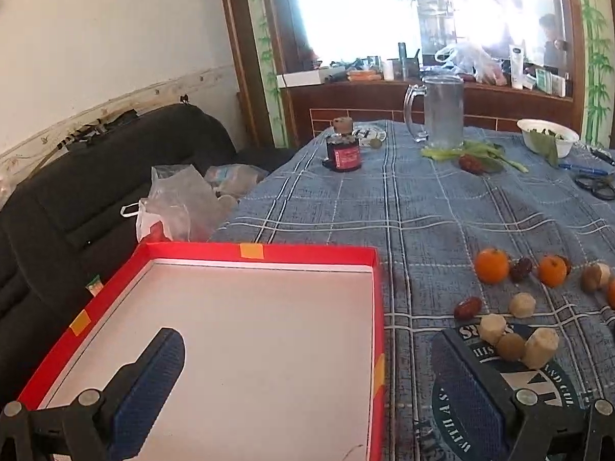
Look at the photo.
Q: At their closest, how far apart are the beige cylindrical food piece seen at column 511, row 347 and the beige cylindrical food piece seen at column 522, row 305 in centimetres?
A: 3.5cm
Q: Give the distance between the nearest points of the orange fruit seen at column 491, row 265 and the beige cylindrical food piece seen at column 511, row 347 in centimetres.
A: 7.2cm
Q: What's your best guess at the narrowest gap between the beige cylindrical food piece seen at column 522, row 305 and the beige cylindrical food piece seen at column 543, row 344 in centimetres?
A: 3.6cm
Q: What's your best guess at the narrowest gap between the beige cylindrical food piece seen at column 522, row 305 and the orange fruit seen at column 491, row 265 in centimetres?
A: 2.8cm
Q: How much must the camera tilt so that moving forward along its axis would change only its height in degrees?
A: 59 degrees
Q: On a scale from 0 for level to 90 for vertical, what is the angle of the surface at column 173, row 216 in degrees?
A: 66 degrees
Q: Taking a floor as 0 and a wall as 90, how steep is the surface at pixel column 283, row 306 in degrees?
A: 3 degrees
